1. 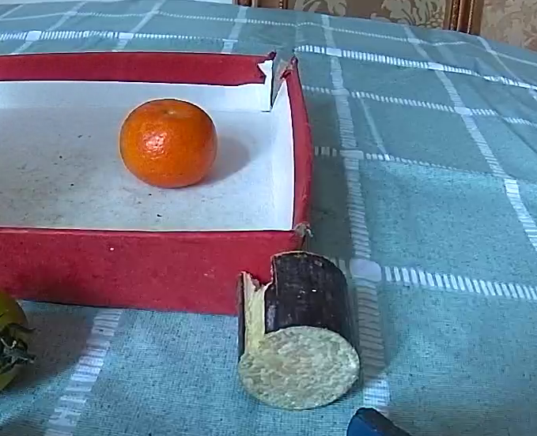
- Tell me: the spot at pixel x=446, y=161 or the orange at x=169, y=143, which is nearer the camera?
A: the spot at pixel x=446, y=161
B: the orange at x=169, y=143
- B
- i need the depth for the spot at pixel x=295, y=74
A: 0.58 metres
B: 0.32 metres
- B
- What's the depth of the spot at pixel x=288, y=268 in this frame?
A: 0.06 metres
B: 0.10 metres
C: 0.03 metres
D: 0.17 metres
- D
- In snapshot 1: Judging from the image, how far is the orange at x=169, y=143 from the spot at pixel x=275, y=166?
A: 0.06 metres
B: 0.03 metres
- A
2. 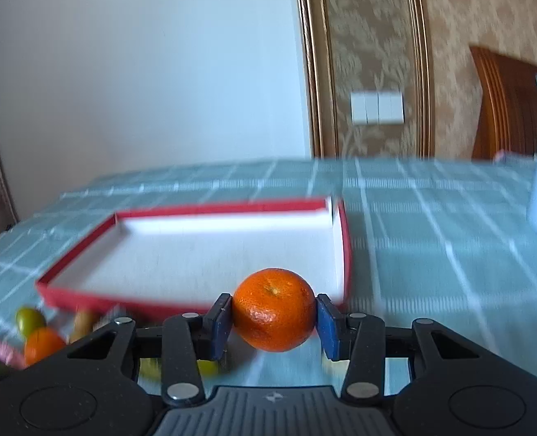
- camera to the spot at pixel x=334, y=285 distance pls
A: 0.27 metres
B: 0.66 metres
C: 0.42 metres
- A
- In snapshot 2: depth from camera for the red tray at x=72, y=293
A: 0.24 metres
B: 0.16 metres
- A
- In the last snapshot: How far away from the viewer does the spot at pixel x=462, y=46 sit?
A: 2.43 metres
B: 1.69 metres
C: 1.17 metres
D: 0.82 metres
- D
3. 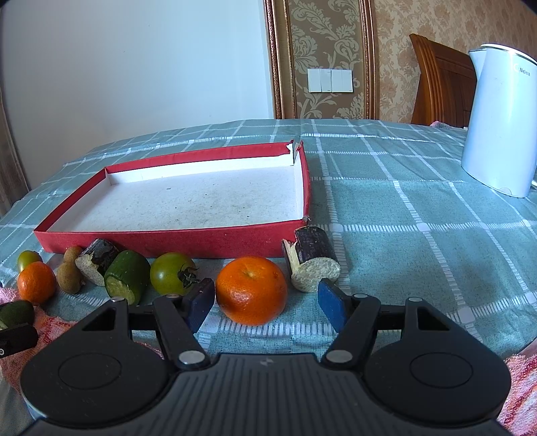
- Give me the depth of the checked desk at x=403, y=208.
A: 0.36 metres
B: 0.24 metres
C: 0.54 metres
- B
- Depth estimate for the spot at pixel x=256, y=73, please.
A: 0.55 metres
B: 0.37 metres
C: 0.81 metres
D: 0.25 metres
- C
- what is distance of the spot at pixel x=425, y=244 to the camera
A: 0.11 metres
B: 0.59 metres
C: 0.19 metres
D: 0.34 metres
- C
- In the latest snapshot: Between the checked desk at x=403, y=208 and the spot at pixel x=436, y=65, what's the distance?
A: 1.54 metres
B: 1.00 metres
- B
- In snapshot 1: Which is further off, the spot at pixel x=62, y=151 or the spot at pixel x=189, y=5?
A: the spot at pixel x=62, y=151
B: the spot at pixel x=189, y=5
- B
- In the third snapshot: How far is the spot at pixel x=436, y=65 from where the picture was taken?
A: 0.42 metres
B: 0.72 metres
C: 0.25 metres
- B
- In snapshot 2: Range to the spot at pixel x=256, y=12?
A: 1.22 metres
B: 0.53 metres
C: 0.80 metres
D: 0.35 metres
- C
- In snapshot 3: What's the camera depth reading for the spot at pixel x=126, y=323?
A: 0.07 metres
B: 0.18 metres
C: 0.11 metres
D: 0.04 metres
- A
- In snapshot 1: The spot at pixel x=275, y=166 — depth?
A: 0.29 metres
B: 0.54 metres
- A
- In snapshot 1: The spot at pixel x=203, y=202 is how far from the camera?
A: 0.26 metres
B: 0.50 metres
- A
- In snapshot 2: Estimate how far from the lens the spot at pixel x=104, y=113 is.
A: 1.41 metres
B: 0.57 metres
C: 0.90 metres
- C
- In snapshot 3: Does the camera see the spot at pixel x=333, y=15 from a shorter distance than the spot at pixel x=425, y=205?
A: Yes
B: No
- B
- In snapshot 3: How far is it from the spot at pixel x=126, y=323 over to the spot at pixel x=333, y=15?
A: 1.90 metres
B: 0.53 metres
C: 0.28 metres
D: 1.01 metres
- D
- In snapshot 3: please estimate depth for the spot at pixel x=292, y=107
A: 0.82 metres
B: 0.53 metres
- A
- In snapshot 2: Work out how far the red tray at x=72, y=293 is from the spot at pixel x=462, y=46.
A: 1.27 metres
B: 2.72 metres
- A
